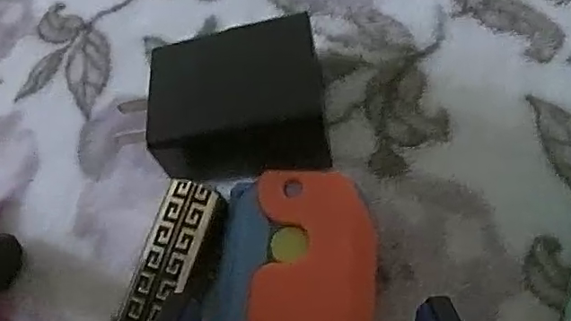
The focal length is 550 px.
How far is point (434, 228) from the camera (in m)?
0.158
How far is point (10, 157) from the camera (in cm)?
18.5
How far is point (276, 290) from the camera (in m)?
0.135
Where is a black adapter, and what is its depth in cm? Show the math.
Pixel: (235, 102)
Edges: (147, 110), (322, 90)
Size in pixels = √((322 − 147)² + (110 − 90)²) = 176 px
Actual size ≈ 5.1 cm
Distance = focal length × actual size ÷ size in pixels = 550 × 5.1 ÷ 176 = 15.9 cm
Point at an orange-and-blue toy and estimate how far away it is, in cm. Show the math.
Pixel: (294, 292)
Edges: (210, 300), (373, 309)
Size in pixels = √((373 − 210)² + (309 − 300)²) = 163 px
Actual size ≈ 4.2 cm
Distance = focal length × actual size ÷ size in pixels = 550 × 4.2 ÷ 163 = 14.2 cm
